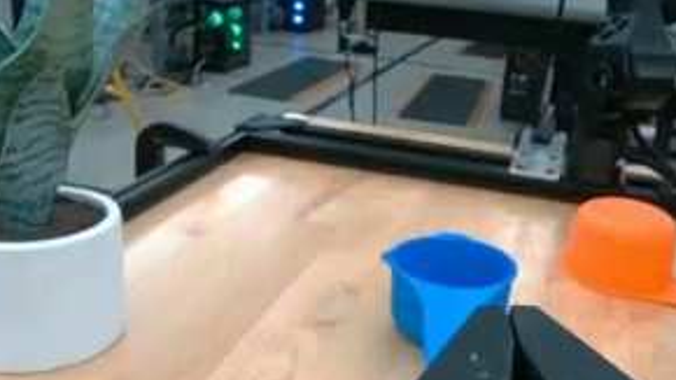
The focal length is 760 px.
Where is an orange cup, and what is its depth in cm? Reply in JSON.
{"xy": [623, 231], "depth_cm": 56.1}
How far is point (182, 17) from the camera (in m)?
4.790
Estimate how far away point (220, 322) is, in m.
0.475
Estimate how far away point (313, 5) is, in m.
5.454
